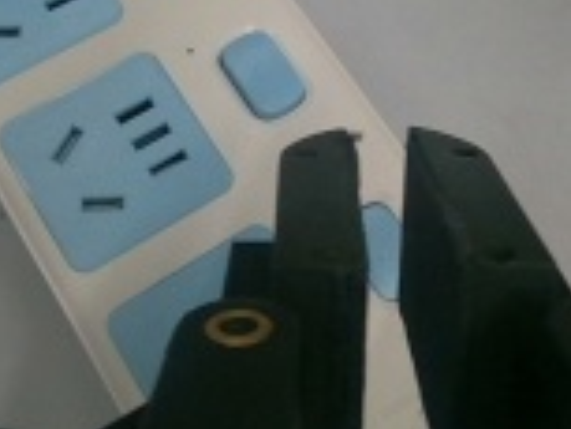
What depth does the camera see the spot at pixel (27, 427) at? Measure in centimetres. Roughly 17.0 centimetres from the viewpoint.
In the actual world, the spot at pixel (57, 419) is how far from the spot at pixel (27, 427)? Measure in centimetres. 0.6 centimetres
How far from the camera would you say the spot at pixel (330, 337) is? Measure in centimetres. Looks like 7.7 centimetres.
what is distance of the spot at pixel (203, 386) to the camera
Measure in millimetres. Around 65 millimetres.
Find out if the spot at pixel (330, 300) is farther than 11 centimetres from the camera No.
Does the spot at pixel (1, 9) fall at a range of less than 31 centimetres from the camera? Yes.
